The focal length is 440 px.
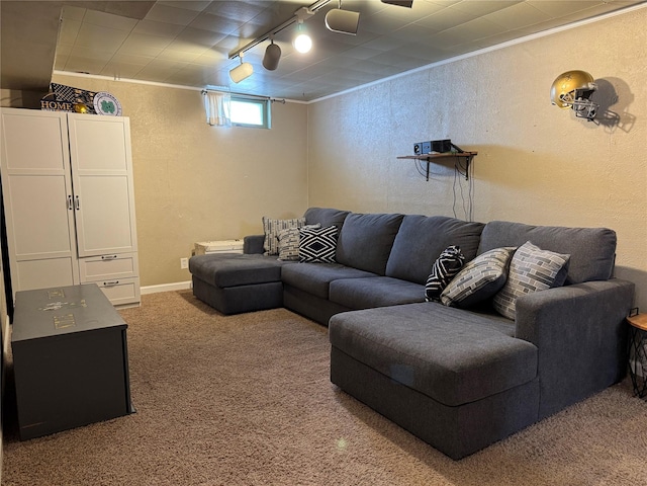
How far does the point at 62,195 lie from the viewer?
12.8ft

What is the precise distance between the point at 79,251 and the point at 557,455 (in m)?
3.96

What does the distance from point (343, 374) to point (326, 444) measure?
51cm

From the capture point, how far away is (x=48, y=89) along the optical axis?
4.03 metres

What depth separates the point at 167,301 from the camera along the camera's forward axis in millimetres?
4566

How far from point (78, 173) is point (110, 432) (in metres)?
2.64

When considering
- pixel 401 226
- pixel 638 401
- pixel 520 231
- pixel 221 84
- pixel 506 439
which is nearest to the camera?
pixel 506 439

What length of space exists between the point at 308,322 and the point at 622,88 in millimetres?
2804

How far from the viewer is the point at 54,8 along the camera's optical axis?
218 cm

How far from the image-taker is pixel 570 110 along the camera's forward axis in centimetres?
301

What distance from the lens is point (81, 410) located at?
221cm

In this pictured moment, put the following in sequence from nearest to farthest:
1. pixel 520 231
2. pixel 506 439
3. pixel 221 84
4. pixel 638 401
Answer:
pixel 506 439 < pixel 638 401 < pixel 520 231 < pixel 221 84

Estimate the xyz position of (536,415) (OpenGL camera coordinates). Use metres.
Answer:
(1.04, -0.84, -2.16)

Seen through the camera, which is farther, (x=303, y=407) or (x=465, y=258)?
(x=465, y=258)

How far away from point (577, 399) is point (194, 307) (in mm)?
3281

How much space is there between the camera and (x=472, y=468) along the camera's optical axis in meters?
1.84

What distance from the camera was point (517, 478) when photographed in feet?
5.84

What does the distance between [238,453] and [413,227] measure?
7.35ft

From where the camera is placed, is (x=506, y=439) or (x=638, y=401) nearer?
(x=506, y=439)

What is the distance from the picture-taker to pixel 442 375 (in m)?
1.85

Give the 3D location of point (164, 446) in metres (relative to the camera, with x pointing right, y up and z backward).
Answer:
(-0.74, -0.94, -2.03)

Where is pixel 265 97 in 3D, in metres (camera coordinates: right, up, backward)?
(-0.72, 1.79, -5.43)

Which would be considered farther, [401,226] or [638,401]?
[401,226]
